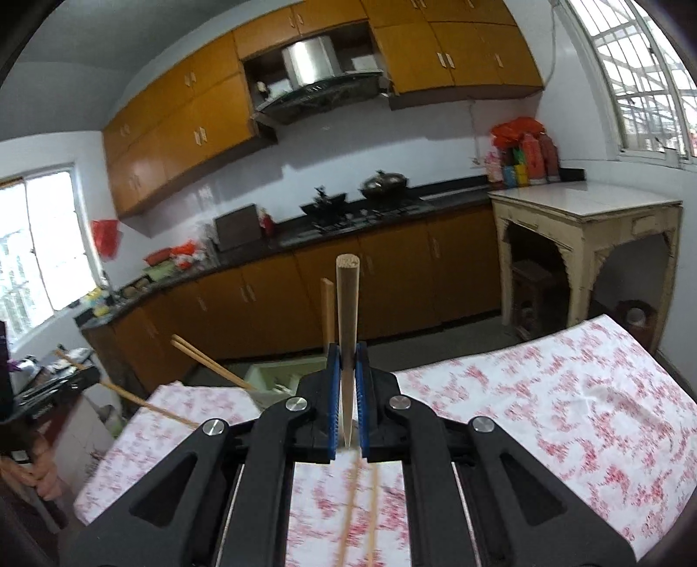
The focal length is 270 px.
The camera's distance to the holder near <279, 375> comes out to 0.40 m.
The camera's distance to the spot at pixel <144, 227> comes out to 2.16 m.
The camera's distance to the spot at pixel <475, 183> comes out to 1.78 m.
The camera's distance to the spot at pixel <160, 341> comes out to 1.60 m.
